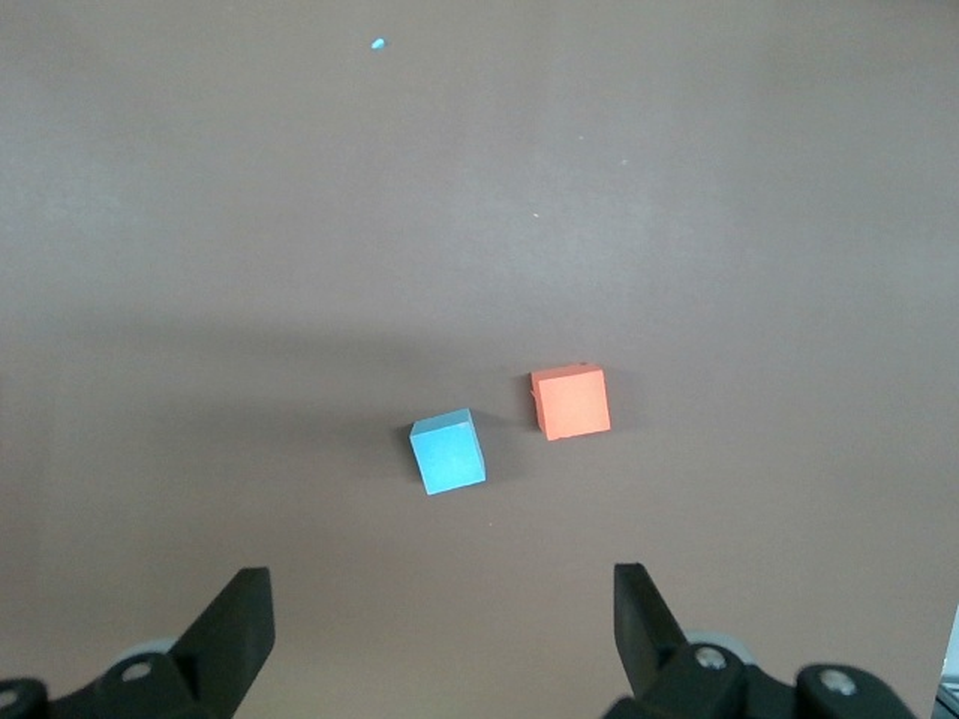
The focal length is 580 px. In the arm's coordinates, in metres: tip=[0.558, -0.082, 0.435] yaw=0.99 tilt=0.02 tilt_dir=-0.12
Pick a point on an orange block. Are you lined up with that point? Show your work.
Orange block: at (571, 393)
Going straight down, the gripper lands at: (465, 364)
Gap right in the image ≈ 0.100 m
Gap up in the image ≈ -0.021 m
Image right, in the arm's axes = (cos(yaw), sin(yaw)) = (cos(0.99), sin(0.99)) = (0.549, 0.836)
Image up, in the arm's axes = (-sin(yaw), cos(yaw)) = (-0.836, 0.549)
Move = gap right × image right + gap up × image up = 0.100 × (0.549, 0.836) + (-0.021) × (-0.836, 0.549) = (0.072, 0.072) m
Target = tip + move = (0.558, -0.082) + (0.072, 0.072) = (0.630, -0.010) m
Distance to move = √(0.072² + 0.072²) = 0.102 m
Lined up (within 0.02 m)? 0.102 ≥ 0.02, so no
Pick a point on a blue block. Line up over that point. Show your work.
Blue block: at (444, 441)
Going straight down, the gripper lands at: (465, 364)
Gap right in the image ≈ -0.021 m
Gap up in the image ≈ -0.065 m
Image right, in the arm's axes = (cos(yaw), sin(yaw)) = (cos(0.99), sin(0.99)) = (0.549, 0.836)
Image up, in the arm's axes = (-sin(yaw), cos(yaw)) = (-0.836, 0.549)
Move = gap right × image right + gap up × image up = -0.021 × (0.549, 0.836) + (-0.065) × (-0.836, 0.549) = (0.043, -0.053) m
Target = tip + move = (0.558, -0.082) + (0.043, -0.053) = (0.601, -0.135) m
Distance to move = √(0.043² + (-0.053)²) = 0.068 m
Lined up before moving (within 0.02 m)? 0.068 ≥ 0.02, so no
